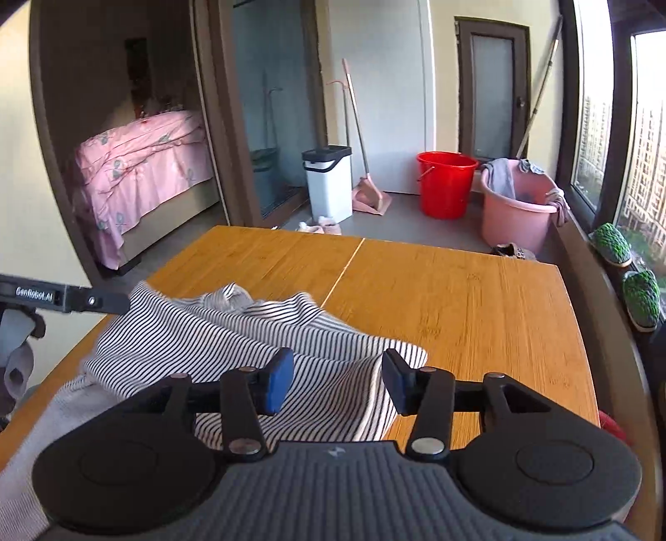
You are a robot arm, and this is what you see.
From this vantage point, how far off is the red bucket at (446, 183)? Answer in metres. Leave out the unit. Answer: 1.502
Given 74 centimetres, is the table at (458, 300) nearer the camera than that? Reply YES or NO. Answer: YES
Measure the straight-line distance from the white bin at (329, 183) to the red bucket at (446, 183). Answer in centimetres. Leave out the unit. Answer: 61.1
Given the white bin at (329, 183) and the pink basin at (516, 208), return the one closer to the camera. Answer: pink basin
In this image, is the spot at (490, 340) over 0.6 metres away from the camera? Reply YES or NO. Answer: NO
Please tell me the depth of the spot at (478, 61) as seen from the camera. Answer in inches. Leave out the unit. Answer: 51.4
